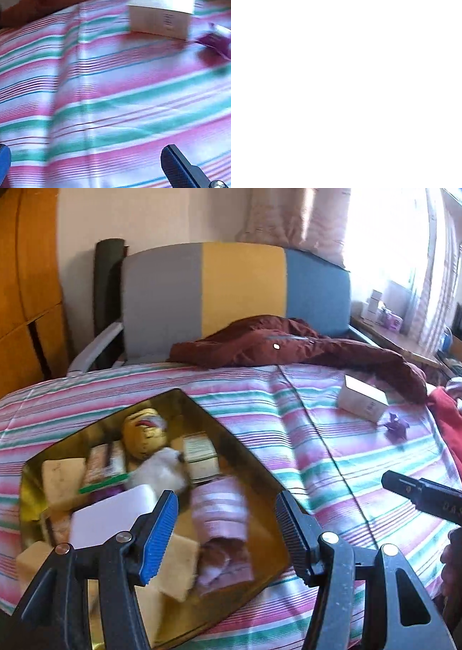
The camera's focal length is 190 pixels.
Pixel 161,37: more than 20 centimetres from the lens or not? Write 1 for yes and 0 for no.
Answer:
1
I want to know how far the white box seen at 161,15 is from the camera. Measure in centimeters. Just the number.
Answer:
24.6
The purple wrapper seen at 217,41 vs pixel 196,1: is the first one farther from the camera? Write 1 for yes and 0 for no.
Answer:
0
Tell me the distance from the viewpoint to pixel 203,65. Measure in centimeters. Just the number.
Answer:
22.9
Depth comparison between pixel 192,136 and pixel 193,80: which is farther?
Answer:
pixel 193,80
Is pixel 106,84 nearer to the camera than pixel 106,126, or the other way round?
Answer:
pixel 106,126
